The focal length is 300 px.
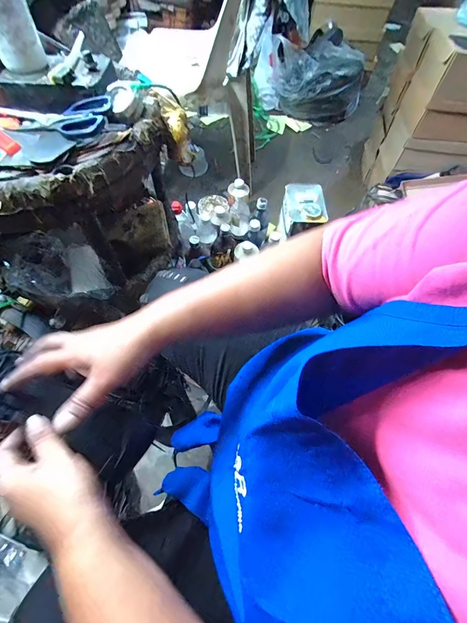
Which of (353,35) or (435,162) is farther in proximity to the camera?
(353,35)

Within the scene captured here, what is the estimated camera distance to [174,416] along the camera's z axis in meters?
0.779

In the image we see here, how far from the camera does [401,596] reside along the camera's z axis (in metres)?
0.141

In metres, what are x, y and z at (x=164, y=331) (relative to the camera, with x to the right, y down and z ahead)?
(-0.067, 0.020, 0.298)

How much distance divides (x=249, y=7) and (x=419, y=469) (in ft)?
3.316

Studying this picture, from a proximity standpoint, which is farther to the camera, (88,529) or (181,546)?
(181,546)

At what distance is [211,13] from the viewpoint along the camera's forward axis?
4.801 feet

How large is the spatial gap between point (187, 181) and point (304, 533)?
1203 millimetres

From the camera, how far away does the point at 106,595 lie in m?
0.215

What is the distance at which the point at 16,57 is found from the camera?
17.66 inches

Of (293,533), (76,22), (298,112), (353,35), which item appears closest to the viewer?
(293,533)

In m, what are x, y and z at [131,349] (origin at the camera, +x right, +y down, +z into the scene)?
(-0.096, 0.036, 0.286)

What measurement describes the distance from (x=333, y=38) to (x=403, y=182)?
2.756ft

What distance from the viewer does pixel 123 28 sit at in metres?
1.294

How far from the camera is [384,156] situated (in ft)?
3.640

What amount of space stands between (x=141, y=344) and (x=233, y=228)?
2.709 feet

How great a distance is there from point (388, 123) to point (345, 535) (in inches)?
47.99

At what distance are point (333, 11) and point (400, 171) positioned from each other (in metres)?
1.067

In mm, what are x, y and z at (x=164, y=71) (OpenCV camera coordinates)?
(-260, -905, 1149)

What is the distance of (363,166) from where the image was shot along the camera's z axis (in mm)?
1254

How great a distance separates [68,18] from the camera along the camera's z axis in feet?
3.036

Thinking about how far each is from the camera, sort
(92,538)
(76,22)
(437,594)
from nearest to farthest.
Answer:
1. (437,594)
2. (92,538)
3. (76,22)

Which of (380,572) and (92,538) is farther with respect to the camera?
(92,538)
